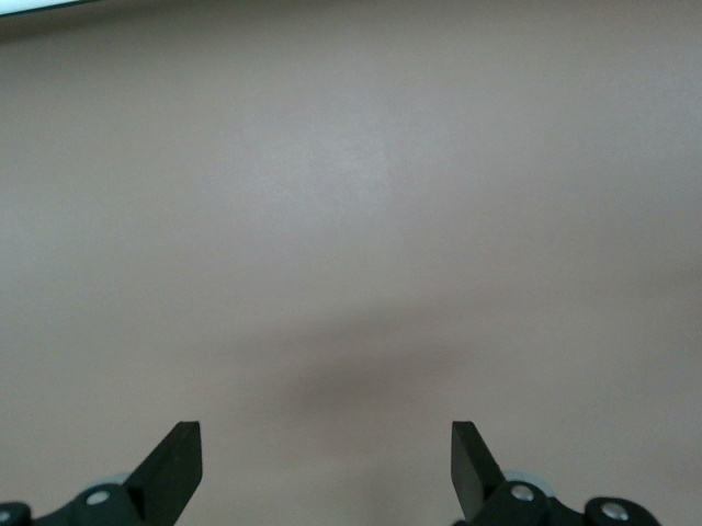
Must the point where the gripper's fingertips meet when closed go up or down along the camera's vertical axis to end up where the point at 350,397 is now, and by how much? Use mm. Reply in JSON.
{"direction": "down", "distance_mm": 130}

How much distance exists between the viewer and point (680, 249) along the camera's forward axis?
60.9cm

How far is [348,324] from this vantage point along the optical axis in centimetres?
61.8

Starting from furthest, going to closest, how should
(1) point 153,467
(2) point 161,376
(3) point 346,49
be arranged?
(2) point 161,376 > (3) point 346,49 > (1) point 153,467

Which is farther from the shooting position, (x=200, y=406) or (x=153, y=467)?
(x=200, y=406)

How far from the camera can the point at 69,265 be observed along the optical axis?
1.983 feet

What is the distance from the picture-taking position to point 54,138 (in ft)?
1.918

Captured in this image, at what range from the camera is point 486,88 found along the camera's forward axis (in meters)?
0.582

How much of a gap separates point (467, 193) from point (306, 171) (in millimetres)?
228

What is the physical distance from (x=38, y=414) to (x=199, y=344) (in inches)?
10.48

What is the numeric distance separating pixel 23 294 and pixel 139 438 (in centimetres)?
27.0

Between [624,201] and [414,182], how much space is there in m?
0.303

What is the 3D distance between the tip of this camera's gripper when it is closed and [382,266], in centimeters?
45.2

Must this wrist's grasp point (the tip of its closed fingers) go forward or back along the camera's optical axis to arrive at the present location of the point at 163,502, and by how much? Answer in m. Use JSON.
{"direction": "back", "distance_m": 0.041}

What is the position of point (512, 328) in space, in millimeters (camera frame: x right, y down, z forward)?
(232, 88, 620)

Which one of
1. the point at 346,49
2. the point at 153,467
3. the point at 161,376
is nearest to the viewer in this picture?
the point at 153,467

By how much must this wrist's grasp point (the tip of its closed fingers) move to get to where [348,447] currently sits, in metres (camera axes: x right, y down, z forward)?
(0.001, 0.209, 0.474)

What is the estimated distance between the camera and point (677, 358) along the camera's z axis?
0.627m

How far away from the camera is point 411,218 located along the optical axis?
0.602 metres

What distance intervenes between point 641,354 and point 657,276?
118 mm

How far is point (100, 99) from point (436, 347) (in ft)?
1.924

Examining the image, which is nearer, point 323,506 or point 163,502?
point 163,502

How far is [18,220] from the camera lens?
1.958 feet

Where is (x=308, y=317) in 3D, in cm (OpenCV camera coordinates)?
(-6.6, 7.2, 61.6)

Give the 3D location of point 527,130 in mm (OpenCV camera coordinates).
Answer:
(240, -191, 589)

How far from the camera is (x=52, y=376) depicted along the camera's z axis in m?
0.622

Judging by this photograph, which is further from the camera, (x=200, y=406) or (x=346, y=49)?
(x=200, y=406)
